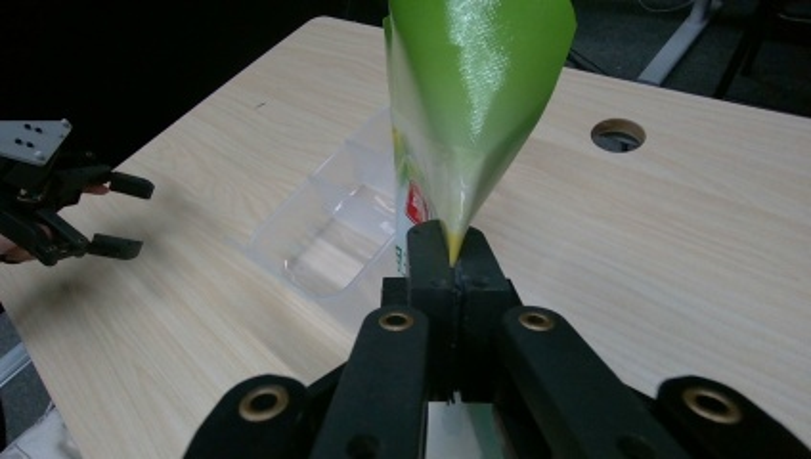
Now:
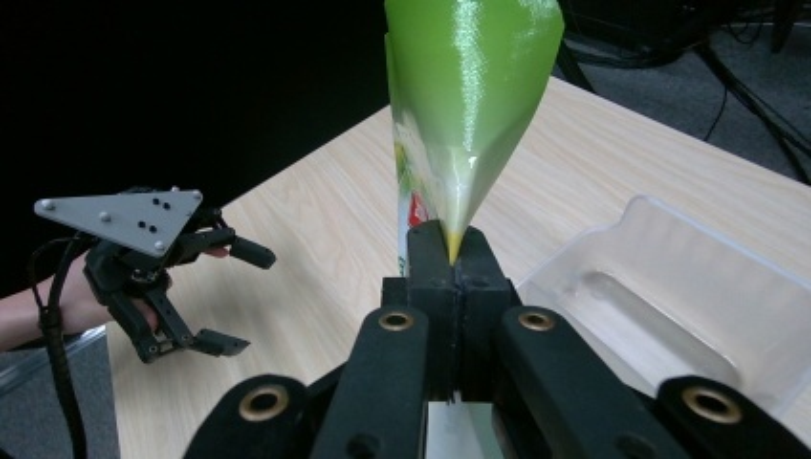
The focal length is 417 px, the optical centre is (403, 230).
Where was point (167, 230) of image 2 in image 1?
[43, 146]
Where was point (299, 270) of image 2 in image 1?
[181, 200]
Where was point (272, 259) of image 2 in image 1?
[150, 187]
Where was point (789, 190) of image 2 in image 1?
hidden
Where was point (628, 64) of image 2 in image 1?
hidden
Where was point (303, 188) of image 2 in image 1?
[175, 145]
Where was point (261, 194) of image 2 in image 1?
[137, 159]
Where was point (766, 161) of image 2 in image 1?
hidden
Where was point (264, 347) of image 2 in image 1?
[159, 261]
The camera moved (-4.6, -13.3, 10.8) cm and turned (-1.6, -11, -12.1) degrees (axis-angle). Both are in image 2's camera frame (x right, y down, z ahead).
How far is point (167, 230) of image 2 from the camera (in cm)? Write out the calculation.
Match in image 1: (43, 146)
Lens distortion: small
Without the rotation = (43, 146) rotated by (1.6, 11, 12.1) degrees = (184, 88)
Disparity in y = 88 - 230 = -142 px
Pixels from centre = 88 - 230 = -142 px
Depth = (focal length * move down - pixels from centre * move ahead) / disparity = (417 * (-13.3) - (-142) * 10.8) / (-142) = (-5546.1 - (-1533.6)) / (-142) = -4012.5 / (-142) = 28.3 cm
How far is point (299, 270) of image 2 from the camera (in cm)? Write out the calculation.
Match in image 1: (181, 200)
Lens distortion: small
Without the rotation = (181, 200) rotated by (1.6, 11, 12.1) degrees = (285, 156)
Disparity in y = 156 - 270 = -114 px
Pixels from centre = 156 - 230 = -74 px
Depth = (focal length * move down - pixels from centre * move ahead) / disparity = (417 * (-13.3) - (-74) * 10.8) / (-114) = (-5546.1 - (-799.2)) / (-114) = -4746.9 / (-114) = 41.6 cm
